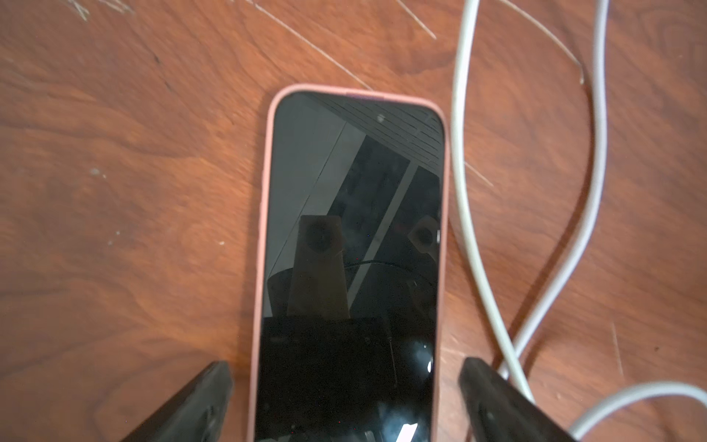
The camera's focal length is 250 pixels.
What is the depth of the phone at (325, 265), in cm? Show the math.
True span ≈ 8.1 cm
Endpoints: (256, 262), (441, 270)
Span in pixels = √((441 - 256)² + (270 - 262)²) = 185 px
Distance = focal length · true span / span in pixels = 250 · 8.1 / 185 = 10.9 cm
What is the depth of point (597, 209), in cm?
12.5
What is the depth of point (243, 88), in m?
0.108
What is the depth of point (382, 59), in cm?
11.6
